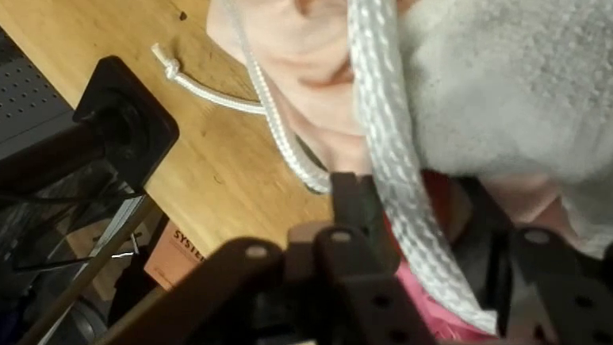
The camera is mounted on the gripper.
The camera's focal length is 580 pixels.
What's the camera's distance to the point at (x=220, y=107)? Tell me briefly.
Around 0.365 metres.

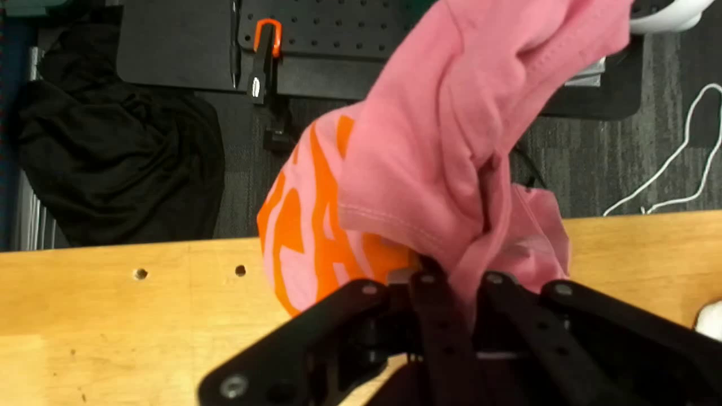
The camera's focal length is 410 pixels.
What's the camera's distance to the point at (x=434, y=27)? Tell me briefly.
Around 0.128 metres.

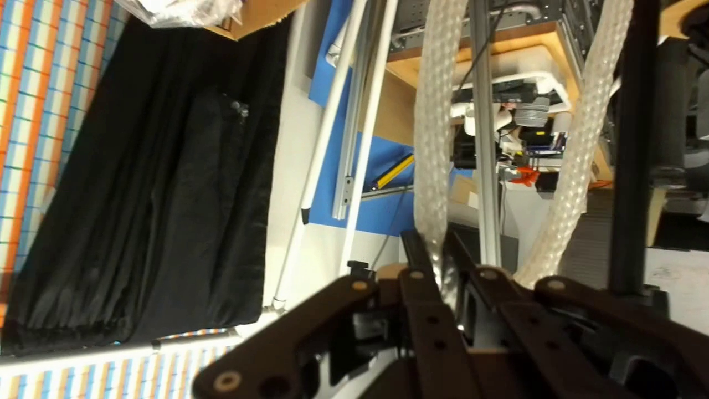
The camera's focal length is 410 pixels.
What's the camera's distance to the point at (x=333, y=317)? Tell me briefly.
Around 0.105 metres.

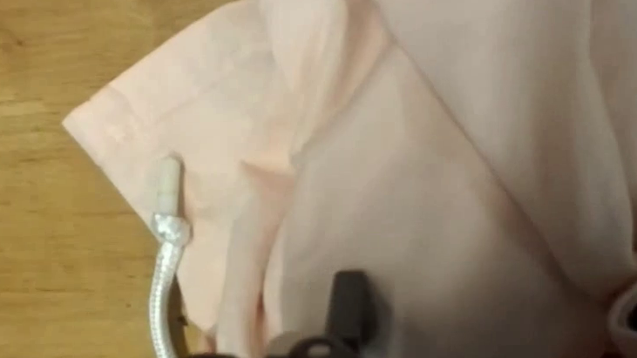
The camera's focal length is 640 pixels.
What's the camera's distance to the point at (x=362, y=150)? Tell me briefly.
Around 0.161 metres.

